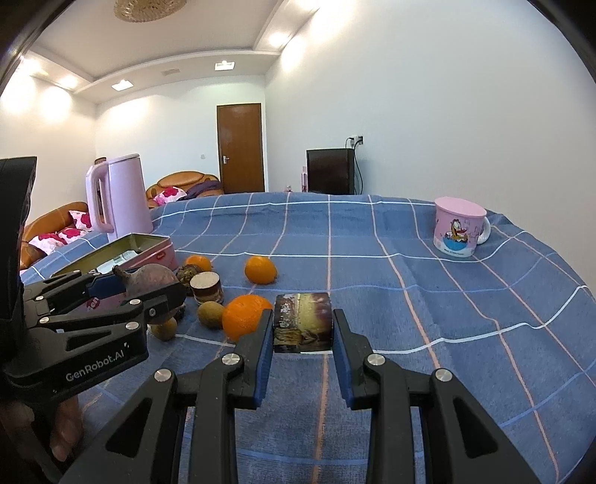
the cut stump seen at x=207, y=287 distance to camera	22 centimetres.
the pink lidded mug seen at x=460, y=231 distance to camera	31 centimetres.
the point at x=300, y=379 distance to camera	15 centimetres.
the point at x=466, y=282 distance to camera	25 centimetres.
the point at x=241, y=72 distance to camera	323 centimetres.
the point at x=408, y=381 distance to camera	6 centimetres.
